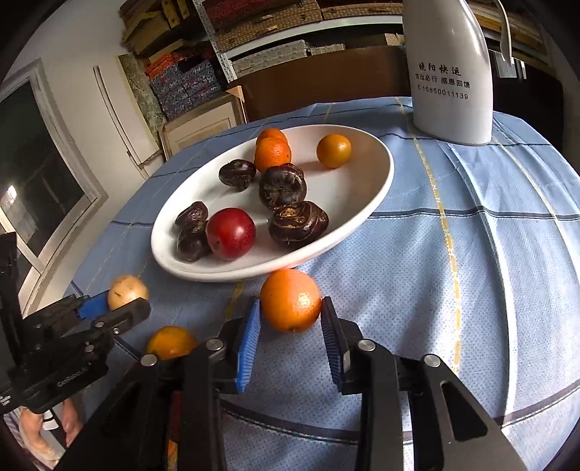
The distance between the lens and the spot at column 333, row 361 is 0.08 metres.
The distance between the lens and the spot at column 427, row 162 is 0.21 metres.
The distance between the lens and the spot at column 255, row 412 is 0.10 metres.
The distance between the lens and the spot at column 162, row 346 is 0.11 metres.
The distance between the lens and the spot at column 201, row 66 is 0.91 metres.
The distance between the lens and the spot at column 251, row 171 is 0.24 metres.
